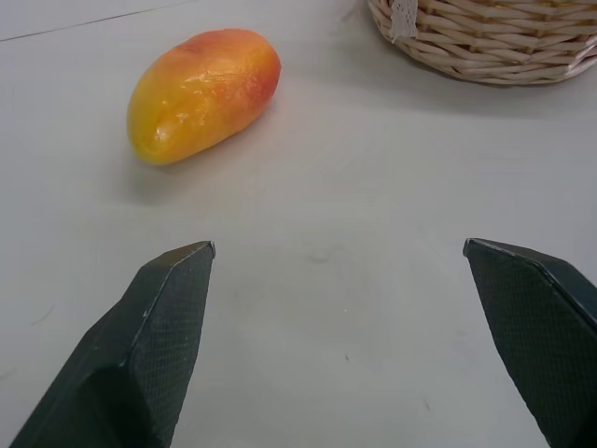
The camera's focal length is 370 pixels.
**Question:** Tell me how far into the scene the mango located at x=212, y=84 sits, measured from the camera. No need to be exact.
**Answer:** 8 inches

